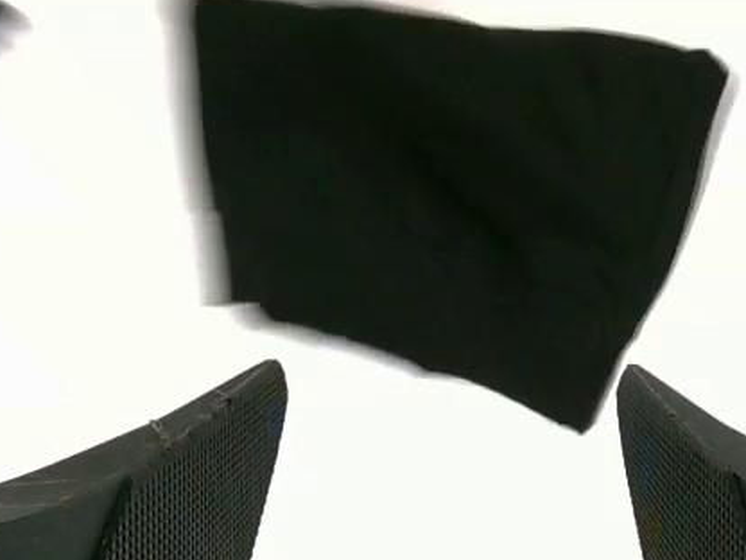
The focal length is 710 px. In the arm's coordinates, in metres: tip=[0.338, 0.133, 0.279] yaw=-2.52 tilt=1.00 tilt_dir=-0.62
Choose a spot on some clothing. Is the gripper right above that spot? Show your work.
Clothing: pixel (451, 194)
Where the gripper would land: (687, 346)
Error right in the picture: about -0.140 m
Error up in the picture: about 0.093 m
Picture right, in the arm's axes = (cos(yaw), sin(yaw)) = (cos(-2.52), sin(-2.52)) = (-0.813, -0.582)
Picture up, in the arm's axes = (-sin(yaw), cos(yaw)) = (0.582, -0.813)
Move = error right * picture right + error up * picture up = -0.140 * (-0.813, -0.582) + 0.093 * (0.582, -0.813) = (0.168, 0.006) m
Goal = tip + move = (0.338, 0.133) + (0.168, 0.006) = (0.506, 0.139) m
Length of the move = sqrt(0.168^2 + 0.006^2) = 0.168 m
Lined up (within 0.02 m)? 0.168 >= 0.02, so no
